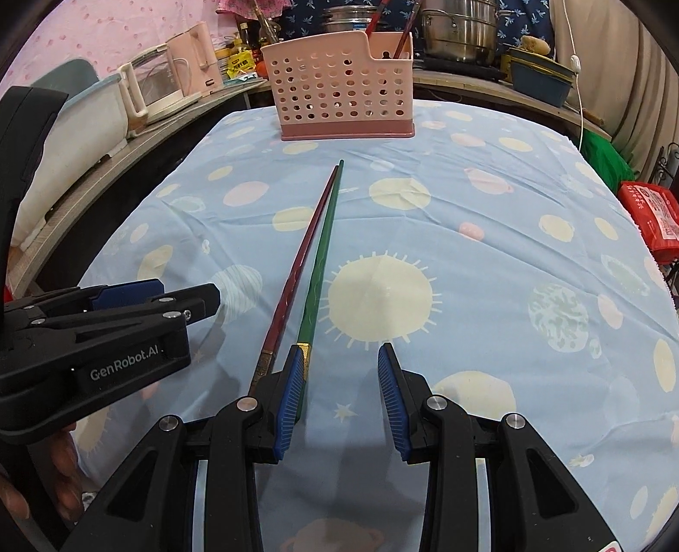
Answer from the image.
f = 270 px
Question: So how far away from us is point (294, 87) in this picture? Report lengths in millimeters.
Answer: ~285 millimeters

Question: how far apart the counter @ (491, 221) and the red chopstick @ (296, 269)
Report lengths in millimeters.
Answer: ~153 millimeters

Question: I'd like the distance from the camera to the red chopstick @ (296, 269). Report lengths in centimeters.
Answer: ~17 centimeters

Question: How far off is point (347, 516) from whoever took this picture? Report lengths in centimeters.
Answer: ~8 centimeters

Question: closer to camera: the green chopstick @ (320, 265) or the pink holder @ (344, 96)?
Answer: the green chopstick

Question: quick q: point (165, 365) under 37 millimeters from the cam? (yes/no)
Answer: no

